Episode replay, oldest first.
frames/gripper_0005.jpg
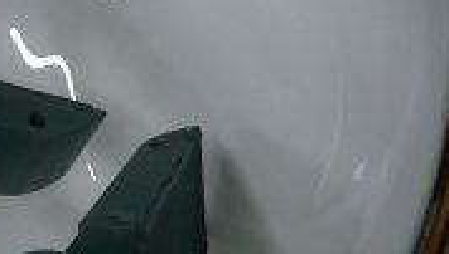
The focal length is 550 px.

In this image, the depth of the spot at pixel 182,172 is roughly 9cm.
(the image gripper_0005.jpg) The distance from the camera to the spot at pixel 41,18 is 18cm.
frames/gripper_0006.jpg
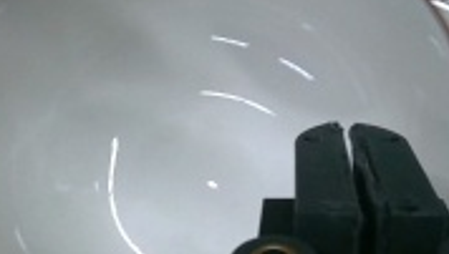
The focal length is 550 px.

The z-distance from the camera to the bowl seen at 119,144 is 15cm.
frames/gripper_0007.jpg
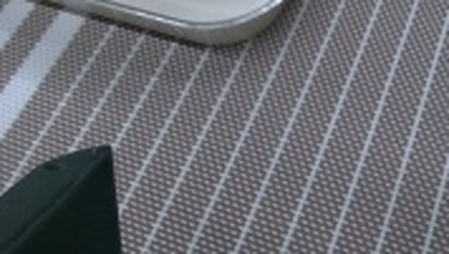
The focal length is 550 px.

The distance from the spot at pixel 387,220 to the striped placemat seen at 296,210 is 3cm.
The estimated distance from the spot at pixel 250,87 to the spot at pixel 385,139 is 5cm.
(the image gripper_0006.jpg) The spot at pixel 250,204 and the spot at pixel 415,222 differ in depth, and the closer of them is the spot at pixel 415,222.
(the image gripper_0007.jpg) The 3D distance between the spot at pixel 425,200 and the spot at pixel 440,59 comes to 5cm.
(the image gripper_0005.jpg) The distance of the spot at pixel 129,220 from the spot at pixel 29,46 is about 13cm.
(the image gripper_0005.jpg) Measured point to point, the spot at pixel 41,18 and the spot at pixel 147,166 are 11cm apart.
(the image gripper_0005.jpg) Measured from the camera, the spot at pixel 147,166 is 9cm away.
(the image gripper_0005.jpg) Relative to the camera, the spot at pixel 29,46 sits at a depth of 19cm.
